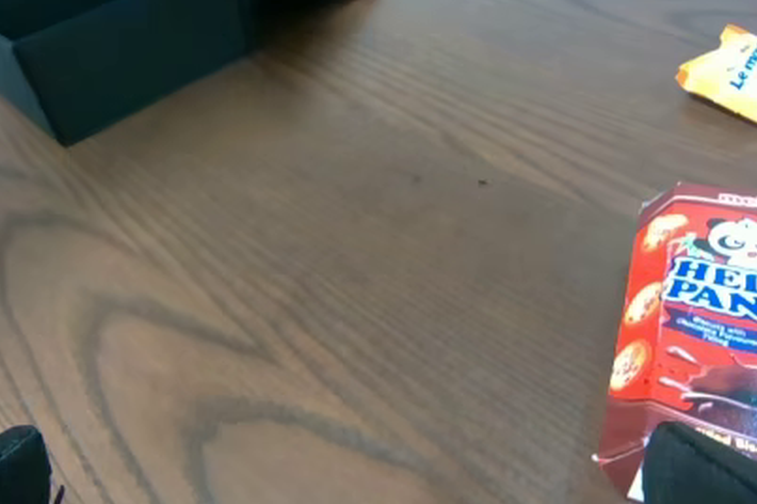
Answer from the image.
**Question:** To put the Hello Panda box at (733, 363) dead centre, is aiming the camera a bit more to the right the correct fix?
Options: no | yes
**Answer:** yes

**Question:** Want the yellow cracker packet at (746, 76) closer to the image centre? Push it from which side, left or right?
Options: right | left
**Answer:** right

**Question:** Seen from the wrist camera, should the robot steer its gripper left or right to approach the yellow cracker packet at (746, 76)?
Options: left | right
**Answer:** right

